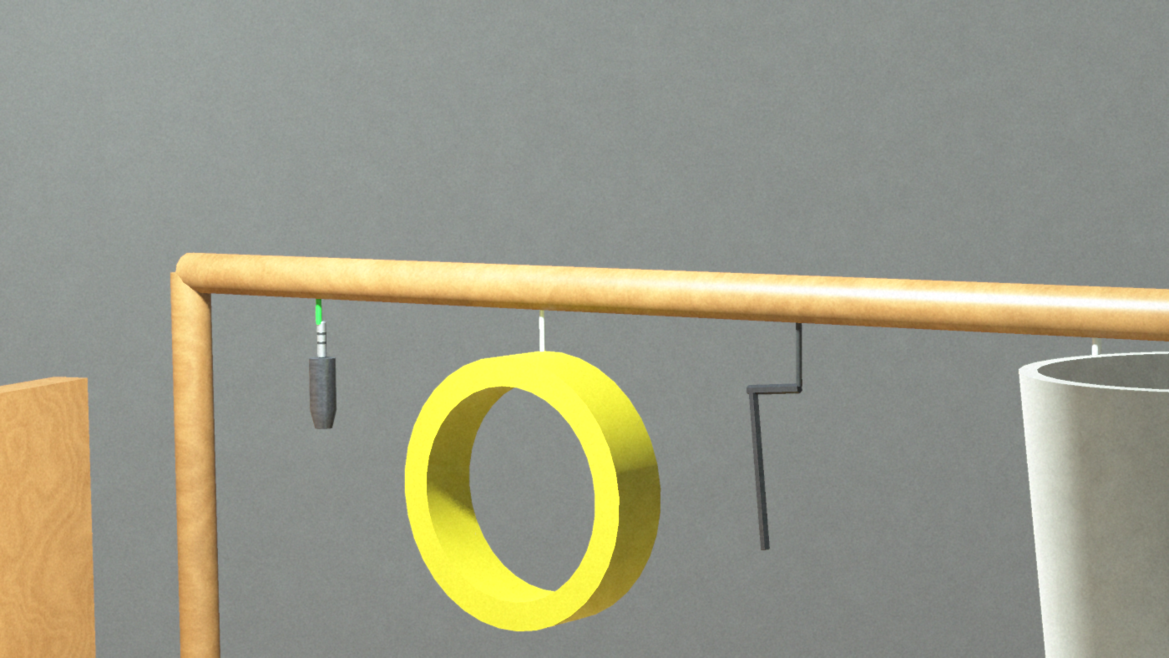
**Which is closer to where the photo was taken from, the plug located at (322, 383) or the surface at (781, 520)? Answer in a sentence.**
It's the plug located at (322, 383).

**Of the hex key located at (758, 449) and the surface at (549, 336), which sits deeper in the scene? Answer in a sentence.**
The surface at (549, 336) is more distant.

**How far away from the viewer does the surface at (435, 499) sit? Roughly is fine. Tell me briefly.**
Maybe 100 cm.

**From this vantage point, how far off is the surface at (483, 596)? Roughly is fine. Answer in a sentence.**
The depth is 99 cm.

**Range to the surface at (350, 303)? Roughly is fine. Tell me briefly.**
Maybe 397 cm.

